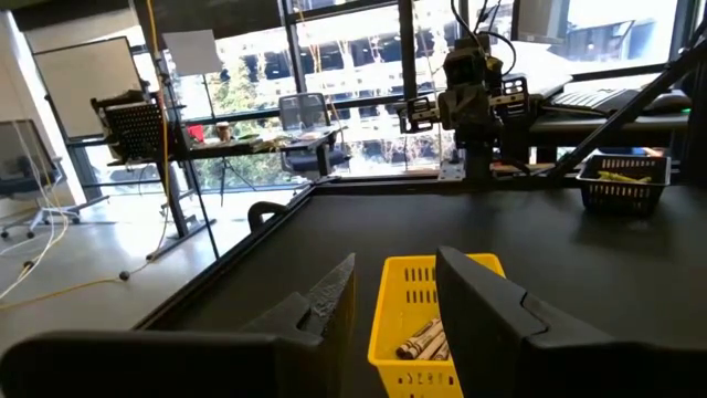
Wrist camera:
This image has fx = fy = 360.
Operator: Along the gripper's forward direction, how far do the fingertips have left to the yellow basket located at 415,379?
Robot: 96 mm
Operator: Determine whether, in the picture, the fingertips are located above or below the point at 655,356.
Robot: above
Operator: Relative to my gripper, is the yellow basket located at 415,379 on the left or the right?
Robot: right
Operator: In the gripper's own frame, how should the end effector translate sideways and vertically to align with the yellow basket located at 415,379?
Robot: right: 31 mm, down: 147 mm
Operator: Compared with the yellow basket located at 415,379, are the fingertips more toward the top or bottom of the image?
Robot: top
